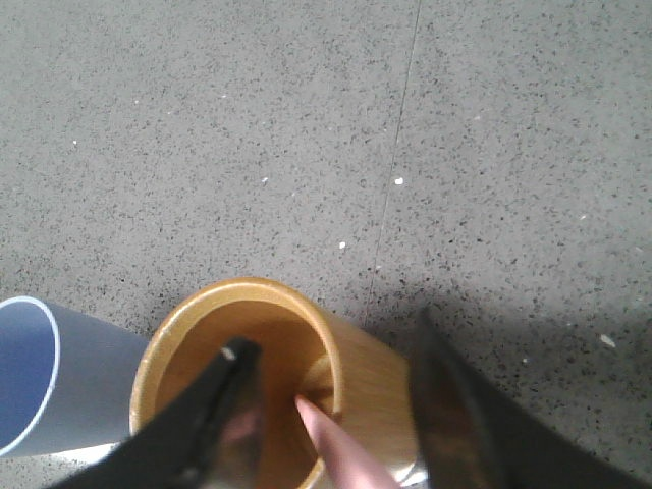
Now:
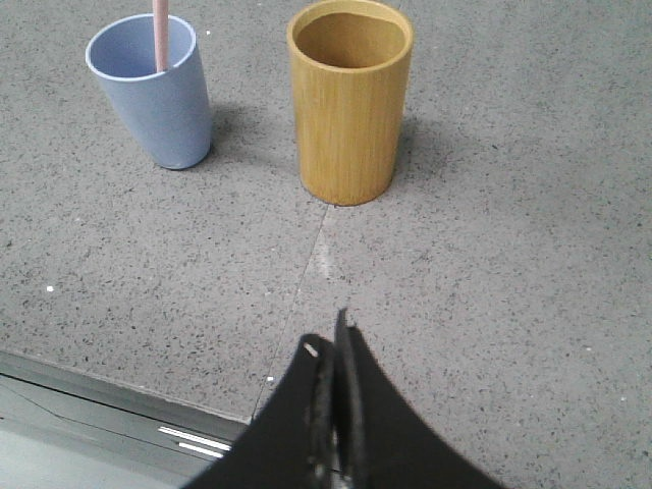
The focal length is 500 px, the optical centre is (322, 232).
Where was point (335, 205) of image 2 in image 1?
out of view
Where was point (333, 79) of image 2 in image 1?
out of view
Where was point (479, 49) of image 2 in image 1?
[554, 104]
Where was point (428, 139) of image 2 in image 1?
[480, 331]
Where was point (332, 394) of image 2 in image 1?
on the gripper
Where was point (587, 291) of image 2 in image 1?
out of view
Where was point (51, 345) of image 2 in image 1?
out of view
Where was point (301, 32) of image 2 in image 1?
[166, 370]
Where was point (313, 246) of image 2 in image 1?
out of view
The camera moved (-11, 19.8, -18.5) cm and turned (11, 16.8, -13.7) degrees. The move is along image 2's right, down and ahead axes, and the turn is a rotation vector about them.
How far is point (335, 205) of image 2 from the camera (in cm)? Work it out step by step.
In image 1: out of view, so can't triangulate
Depth ≈ 40.9 cm
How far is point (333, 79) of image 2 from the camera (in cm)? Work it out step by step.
In image 1: out of view, so can't triangulate
Depth ≈ 30.6 cm
